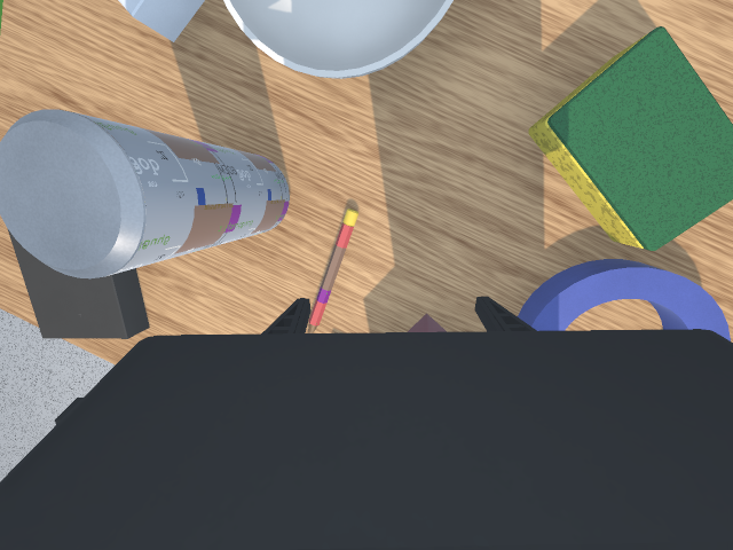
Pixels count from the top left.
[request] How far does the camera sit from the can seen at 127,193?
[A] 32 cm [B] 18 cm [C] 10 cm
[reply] [C]
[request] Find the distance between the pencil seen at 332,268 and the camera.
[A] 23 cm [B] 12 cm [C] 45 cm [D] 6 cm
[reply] [A]
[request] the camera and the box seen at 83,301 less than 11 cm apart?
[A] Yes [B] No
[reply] [B]
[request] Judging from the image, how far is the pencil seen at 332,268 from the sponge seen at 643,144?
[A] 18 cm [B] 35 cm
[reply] [A]
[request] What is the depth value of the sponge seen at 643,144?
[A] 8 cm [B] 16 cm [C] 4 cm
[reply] [B]
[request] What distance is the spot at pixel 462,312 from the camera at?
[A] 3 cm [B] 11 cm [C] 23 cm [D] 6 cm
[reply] [C]
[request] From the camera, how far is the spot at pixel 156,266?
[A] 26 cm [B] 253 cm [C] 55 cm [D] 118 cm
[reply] [A]
